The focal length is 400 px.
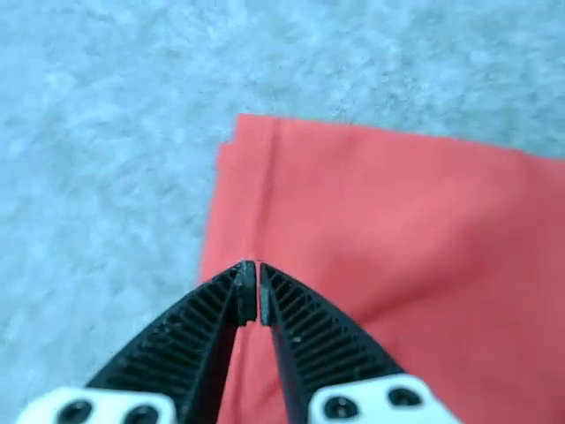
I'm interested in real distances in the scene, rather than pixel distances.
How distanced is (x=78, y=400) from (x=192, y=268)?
0.343 ft

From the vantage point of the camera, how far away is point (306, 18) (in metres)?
0.188

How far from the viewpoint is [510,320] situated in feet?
0.542

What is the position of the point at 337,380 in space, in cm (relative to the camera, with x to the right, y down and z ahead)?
(1.3, 3.5, 8.2)

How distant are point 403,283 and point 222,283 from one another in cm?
8.4

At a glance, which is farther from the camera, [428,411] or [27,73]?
[27,73]

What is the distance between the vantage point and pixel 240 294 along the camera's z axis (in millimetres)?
118

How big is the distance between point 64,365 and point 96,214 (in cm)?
6.8

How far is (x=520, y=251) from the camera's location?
167mm

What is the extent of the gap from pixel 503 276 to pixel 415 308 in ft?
0.130

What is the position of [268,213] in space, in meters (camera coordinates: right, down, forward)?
(-0.001, 0.003, 0.178)

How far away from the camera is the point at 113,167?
0.608ft

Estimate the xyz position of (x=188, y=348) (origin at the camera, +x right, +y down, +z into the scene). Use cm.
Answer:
(-1.9, 3.2, 9.1)

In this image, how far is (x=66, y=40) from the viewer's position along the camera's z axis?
194mm

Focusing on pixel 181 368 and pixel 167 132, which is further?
pixel 167 132

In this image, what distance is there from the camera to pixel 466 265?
16.6 centimetres

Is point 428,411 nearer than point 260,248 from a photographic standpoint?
Yes

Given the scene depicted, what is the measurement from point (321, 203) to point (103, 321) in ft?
0.359

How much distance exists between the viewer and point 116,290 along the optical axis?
17.9 centimetres

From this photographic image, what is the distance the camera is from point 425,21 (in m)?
0.185

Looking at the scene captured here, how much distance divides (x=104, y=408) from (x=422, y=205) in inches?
5.54
